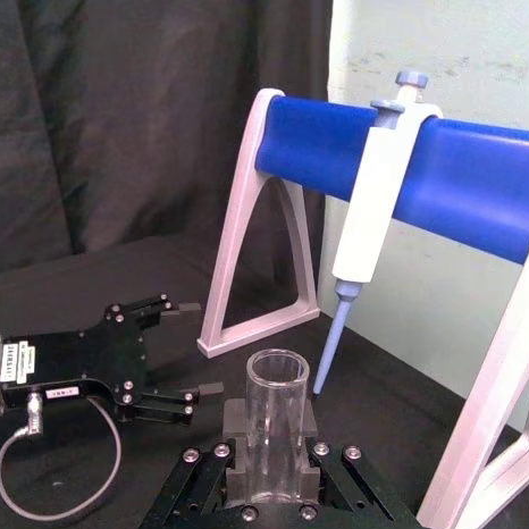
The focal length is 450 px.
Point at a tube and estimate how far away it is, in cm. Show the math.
Position in the image: (277, 374)
Endpoints: (247, 425), (301, 427)
Size in the image = √((301 - 247)² + (427 - 425)²) = 54 px
Physical size ≈ 1.7 cm
Distance from the camera = focal length · physical size / size in the image = 450 · 1.7 / 54 = 14.2 cm
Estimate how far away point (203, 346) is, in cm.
50.1
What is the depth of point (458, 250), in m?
0.715
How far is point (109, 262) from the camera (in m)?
0.703
